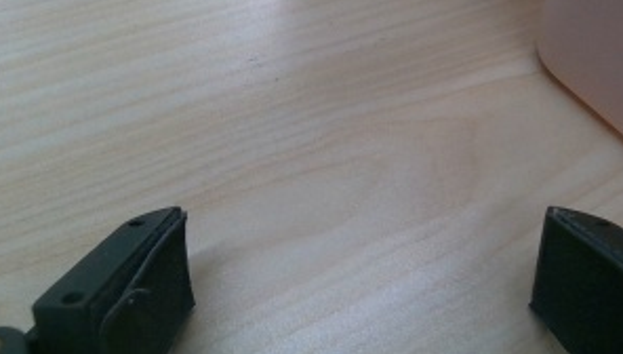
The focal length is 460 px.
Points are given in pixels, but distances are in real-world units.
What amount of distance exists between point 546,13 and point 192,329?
0.13 meters

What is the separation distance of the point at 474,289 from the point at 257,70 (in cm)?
8.7

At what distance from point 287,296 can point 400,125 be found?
0.06 meters

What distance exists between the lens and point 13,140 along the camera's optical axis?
0.13 m

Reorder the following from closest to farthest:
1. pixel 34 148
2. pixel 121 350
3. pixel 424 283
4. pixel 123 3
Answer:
pixel 121 350 < pixel 424 283 < pixel 34 148 < pixel 123 3

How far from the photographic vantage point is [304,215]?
114 mm

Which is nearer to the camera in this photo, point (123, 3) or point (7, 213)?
point (7, 213)

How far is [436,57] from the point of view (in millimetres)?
143

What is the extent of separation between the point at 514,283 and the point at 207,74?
0.336 ft

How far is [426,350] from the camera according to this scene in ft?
0.32

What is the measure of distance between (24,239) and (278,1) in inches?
4.15

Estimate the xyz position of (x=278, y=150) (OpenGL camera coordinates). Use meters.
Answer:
(-0.009, 0.007, -0.125)

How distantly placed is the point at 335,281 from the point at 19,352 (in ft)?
0.21

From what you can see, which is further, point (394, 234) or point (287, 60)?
point (287, 60)

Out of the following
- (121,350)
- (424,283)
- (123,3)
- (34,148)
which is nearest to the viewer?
(121,350)

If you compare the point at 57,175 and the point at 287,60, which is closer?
the point at 57,175

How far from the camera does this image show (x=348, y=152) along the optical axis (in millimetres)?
124

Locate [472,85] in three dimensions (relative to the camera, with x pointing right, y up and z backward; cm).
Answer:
(4.8, 2.7, -13.7)

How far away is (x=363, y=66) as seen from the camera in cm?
14.1

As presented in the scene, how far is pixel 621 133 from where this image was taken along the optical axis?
0.12 metres

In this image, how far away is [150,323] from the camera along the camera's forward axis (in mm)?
73

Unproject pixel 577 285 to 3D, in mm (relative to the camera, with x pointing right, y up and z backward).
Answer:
(46, -19, -77)

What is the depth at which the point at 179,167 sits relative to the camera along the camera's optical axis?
122 millimetres
